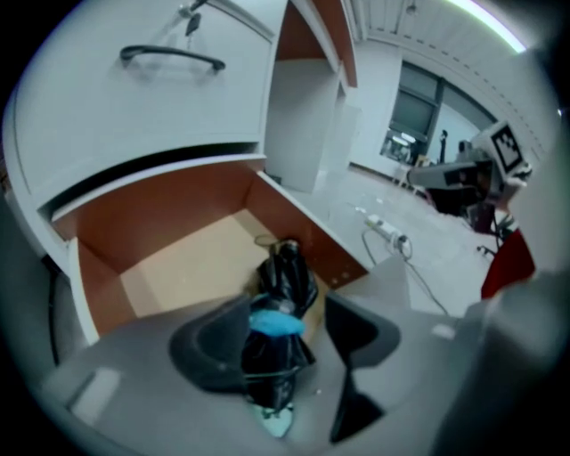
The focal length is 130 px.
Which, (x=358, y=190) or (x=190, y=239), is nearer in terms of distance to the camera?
(x=190, y=239)

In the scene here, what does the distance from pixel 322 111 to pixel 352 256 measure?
2.232 ft

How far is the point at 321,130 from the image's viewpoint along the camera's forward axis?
0.56 metres

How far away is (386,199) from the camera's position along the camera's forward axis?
999mm

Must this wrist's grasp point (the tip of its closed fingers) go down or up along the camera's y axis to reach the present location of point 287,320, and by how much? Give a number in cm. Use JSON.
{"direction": "down", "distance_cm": 4.9}

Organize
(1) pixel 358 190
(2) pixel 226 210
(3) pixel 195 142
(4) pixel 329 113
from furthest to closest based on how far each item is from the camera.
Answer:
(1) pixel 358 190 > (4) pixel 329 113 > (2) pixel 226 210 > (3) pixel 195 142

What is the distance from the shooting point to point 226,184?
203 mm

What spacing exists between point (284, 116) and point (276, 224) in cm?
67.6

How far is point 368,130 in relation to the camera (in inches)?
73.02

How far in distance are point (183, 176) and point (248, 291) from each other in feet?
0.60

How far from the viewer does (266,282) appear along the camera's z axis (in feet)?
0.55

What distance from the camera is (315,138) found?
23.28 inches

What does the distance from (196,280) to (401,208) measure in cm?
132.2

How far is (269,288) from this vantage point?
0.529 feet

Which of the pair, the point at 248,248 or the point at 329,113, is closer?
the point at 248,248

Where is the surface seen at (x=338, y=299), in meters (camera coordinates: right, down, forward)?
(0.033, 0.044, 0.075)

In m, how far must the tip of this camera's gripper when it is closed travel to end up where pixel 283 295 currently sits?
0.05

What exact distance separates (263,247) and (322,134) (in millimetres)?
628

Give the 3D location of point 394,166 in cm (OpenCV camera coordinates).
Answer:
(203.4, -119.0, 197.8)

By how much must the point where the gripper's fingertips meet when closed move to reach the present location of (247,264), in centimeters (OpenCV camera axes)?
(-7.7, 0.9, 11.2)

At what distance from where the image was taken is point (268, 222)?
0.28 meters

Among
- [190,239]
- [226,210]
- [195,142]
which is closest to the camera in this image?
[195,142]

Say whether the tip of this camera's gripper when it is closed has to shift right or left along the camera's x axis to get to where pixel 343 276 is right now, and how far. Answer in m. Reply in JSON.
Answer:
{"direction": "right", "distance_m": 0.098}

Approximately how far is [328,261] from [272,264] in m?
0.11

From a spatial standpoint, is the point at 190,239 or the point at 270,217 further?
the point at 270,217

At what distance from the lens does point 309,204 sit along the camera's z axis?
0.65 m

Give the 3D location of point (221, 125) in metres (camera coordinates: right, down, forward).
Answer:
(-0.087, -0.139, 0.141)
